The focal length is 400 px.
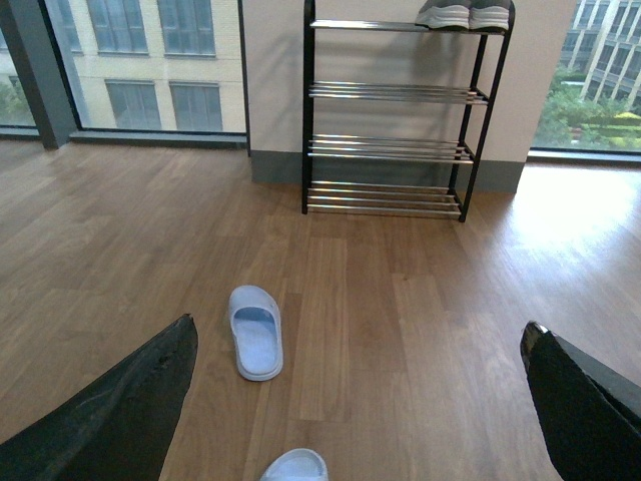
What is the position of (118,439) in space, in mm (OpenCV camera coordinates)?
(-36, 34, 70)

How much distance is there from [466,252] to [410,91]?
1.765ft

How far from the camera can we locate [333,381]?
70.3 centimetres

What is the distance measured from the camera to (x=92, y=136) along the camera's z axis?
6.161 ft

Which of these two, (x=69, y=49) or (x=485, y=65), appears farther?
(x=69, y=49)

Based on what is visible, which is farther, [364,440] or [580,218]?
[580,218]

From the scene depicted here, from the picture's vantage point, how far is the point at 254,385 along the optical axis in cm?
69.4

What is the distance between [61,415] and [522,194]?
156.0 cm

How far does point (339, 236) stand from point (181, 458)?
0.691 metres

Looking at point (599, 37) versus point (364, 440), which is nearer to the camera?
point (364, 440)

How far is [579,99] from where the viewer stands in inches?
68.94

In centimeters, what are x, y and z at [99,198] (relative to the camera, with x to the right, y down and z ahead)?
(-74.3, -15.9, 133.8)

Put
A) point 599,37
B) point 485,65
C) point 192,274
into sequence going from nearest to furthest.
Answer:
1. point 192,274
2. point 485,65
3. point 599,37

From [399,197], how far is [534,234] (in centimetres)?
43.0

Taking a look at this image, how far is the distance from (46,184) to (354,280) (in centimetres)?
121.7

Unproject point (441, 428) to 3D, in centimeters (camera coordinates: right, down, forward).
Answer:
(19.2, 28.9, 63.0)

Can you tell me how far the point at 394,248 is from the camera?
3.554 ft

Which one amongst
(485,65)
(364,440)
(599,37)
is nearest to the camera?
(364,440)

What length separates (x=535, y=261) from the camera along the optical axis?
1.042 m

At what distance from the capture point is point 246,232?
114.5 centimetres

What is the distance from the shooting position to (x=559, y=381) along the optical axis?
8.4 cm

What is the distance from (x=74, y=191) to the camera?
1385 mm

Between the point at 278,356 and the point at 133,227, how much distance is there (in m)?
0.678
